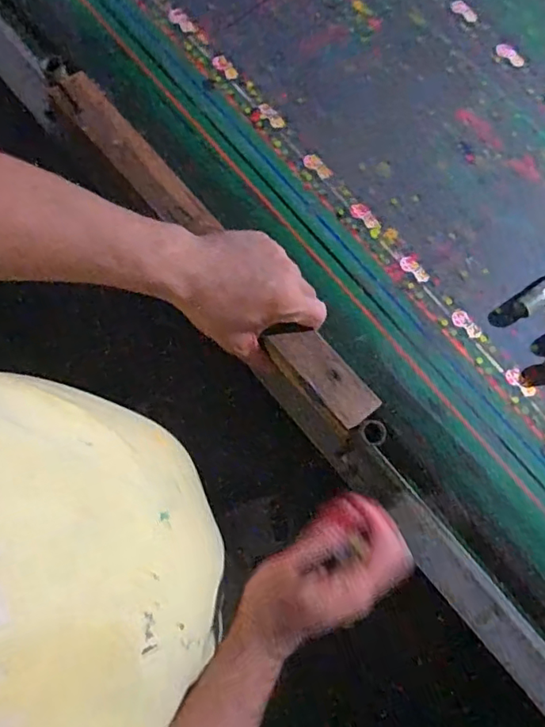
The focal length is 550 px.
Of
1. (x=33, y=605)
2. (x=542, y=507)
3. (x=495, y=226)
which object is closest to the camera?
(x=33, y=605)

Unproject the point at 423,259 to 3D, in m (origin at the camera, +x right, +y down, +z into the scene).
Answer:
(0.156, -0.107, 0.564)

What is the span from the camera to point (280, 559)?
1.313ft

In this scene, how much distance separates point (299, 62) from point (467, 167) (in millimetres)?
218

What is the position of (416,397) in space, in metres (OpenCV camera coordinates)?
(0.143, 0.033, 0.543)

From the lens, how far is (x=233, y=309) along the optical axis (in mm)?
456

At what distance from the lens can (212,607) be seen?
399 millimetres

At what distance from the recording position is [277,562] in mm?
400

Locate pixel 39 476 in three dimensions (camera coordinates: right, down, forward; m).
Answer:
(-0.127, 0.062, 0.299)

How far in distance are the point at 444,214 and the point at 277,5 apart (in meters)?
0.307

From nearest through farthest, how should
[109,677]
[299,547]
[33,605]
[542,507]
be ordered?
[33,605]
[109,677]
[299,547]
[542,507]

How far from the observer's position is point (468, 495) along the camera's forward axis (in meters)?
0.528

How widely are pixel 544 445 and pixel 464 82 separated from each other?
1.302ft

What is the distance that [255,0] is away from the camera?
61.9 cm

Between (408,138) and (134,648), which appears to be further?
(408,138)

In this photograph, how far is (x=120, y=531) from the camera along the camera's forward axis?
12.84 inches

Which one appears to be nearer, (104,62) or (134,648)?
(134,648)

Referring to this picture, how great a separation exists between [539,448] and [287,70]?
475 mm

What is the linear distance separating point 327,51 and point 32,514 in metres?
0.568

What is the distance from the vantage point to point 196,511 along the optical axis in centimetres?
41.4

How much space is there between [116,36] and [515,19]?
0.447m

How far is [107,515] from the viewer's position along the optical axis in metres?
0.324

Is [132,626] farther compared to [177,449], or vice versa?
[177,449]
